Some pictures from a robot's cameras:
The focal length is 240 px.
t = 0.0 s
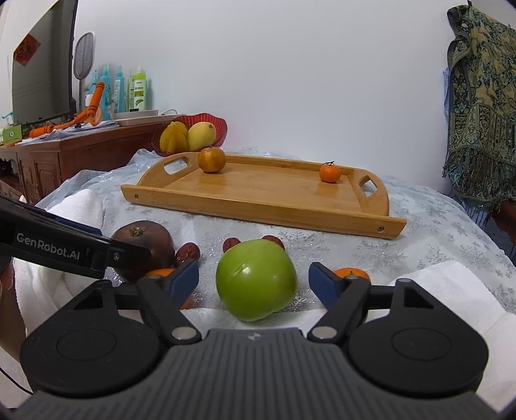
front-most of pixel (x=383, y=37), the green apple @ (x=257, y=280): the green apple @ (x=257, y=280)
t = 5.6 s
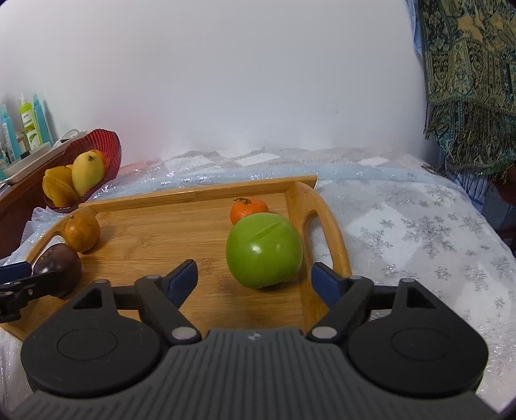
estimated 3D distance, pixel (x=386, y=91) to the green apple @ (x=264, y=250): 50.6 cm
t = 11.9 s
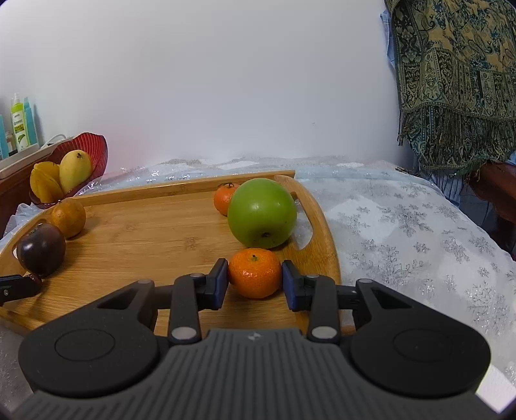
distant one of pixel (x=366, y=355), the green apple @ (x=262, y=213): the green apple @ (x=262, y=213)
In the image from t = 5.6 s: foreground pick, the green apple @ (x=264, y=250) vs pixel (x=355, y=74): the green apple @ (x=264, y=250)
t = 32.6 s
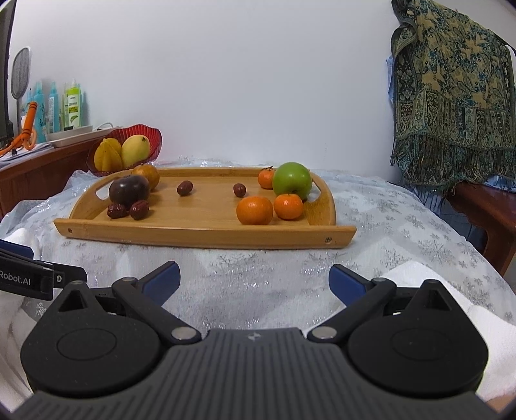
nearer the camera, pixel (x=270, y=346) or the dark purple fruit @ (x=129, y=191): pixel (x=270, y=346)
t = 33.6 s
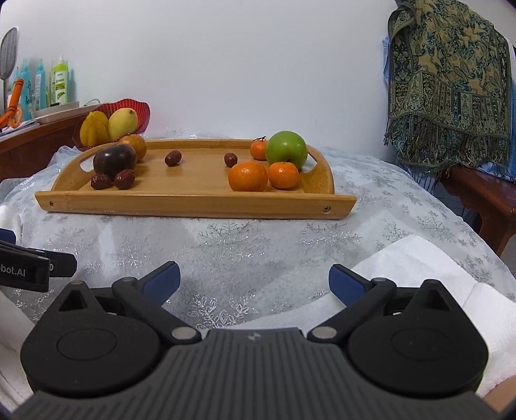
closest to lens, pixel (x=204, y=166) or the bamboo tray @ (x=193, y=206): the bamboo tray @ (x=193, y=206)
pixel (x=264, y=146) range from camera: 36.8 cm
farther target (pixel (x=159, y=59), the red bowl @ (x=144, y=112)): pixel (x=159, y=59)
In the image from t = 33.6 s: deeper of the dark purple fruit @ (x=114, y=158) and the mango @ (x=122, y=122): the mango
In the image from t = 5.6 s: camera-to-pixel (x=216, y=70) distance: 47.6 cm
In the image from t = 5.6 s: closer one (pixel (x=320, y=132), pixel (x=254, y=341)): pixel (x=254, y=341)
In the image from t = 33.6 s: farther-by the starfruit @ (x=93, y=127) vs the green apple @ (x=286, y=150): 11.4 cm
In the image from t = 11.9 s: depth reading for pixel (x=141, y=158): 60.8 cm
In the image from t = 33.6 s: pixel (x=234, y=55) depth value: 60.5 cm
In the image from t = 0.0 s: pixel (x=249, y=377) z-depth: 4.2 cm
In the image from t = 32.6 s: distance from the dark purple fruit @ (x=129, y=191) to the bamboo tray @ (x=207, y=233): 14.5 cm
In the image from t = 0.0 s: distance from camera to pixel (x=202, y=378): 4.1 cm
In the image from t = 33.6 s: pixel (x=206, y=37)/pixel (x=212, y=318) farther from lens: pixel (x=206, y=37)
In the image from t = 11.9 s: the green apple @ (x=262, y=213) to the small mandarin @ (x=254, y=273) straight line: 5.7 cm
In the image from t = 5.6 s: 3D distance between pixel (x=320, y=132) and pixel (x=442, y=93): 30.5 cm
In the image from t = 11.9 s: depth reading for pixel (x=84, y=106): 53.2 cm
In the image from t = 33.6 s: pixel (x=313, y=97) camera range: 64.9 cm
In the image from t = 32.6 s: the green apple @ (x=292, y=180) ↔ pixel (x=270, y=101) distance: 45.1 cm
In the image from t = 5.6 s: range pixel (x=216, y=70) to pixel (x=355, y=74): 30.8 cm
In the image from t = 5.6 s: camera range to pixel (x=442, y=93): 34.1 cm
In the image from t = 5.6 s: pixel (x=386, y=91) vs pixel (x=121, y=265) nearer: pixel (x=121, y=265)
